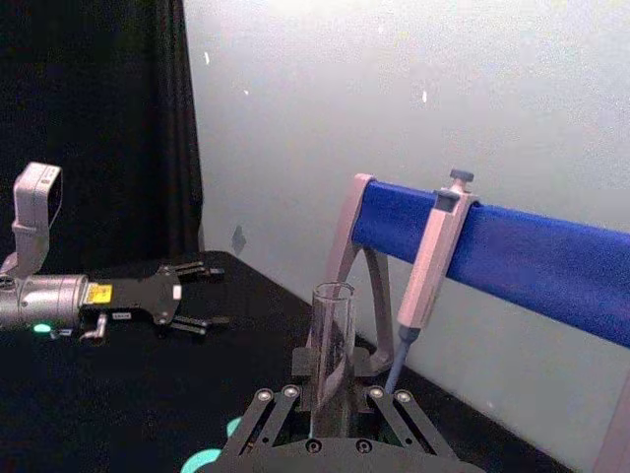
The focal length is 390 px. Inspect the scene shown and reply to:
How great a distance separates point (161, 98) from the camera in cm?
97.6

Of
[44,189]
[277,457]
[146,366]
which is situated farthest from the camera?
[146,366]

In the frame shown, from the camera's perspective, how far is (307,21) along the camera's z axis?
0.61 meters

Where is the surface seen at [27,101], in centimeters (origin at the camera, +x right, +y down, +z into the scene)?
(-60.8, -28.7, 81.7)

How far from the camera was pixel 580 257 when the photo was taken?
26.0 centimetres

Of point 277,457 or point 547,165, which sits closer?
point 277,457

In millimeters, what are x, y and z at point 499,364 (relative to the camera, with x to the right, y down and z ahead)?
(216, 147, 444)

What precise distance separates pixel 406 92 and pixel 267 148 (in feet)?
1.12

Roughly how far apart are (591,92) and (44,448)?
0.61 metres

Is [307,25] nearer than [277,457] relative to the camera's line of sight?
No

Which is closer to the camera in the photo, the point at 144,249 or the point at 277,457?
the point at 277,457

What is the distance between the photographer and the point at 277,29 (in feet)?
2.21

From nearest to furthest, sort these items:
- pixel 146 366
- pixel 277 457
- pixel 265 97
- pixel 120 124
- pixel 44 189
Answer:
pixel 277 457
pixel 44 189
pixel 146 366
pixel 265 97
pixel 120 124

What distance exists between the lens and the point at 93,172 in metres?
0.93

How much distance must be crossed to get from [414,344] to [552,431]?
18.1 centimetres

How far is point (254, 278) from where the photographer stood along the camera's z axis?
2.706ft

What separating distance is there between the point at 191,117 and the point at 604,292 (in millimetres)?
966

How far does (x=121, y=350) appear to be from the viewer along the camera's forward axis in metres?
0.55

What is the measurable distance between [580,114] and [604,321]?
199 millimetres

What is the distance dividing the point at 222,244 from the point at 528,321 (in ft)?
2.45

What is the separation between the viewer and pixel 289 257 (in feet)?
2.49

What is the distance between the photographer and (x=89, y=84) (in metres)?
0.88

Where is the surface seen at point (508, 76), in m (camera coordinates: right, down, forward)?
(0.198, -0.162, 0.388)
